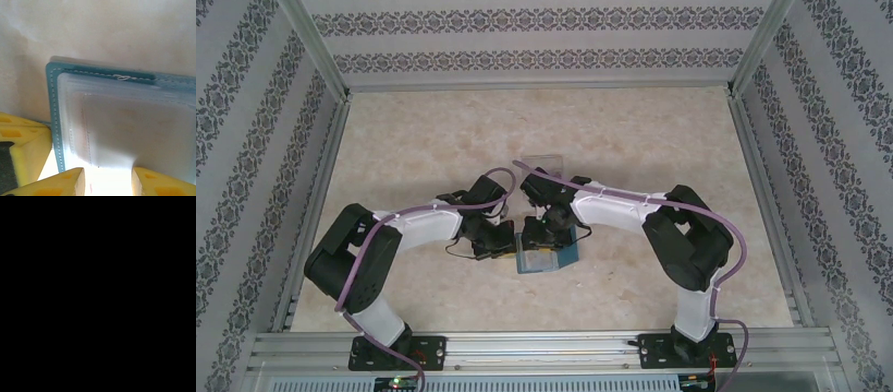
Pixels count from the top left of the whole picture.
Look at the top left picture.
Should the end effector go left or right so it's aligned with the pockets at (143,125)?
right

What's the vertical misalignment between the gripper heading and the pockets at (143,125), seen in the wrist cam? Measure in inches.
up by 1 inch

